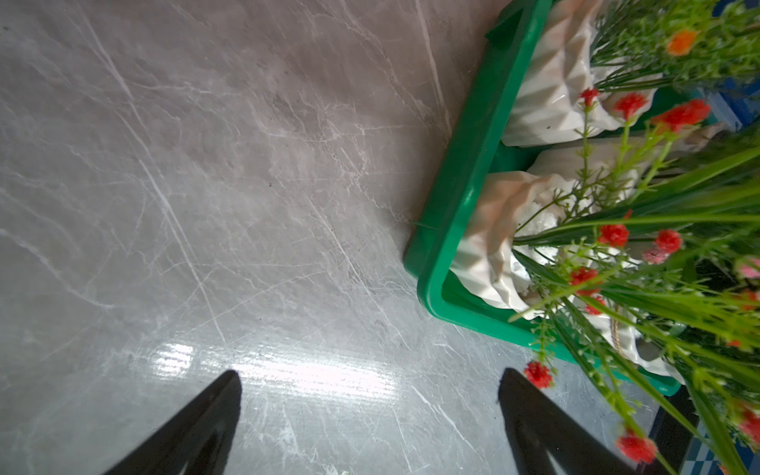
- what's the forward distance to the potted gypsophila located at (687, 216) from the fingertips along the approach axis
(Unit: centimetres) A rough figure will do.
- Looks like 3 centimetres.
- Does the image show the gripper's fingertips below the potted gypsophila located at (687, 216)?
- Yes.
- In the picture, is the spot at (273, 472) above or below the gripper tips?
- In the picture, the spot at (273, 472) is below the gripper tips.
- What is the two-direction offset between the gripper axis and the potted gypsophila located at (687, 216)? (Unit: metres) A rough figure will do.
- Aligning the claw with the potted gypsophila located at (687, 216) in the gripper's frame takes 0.12 metres to the right and 0.05 metres up.
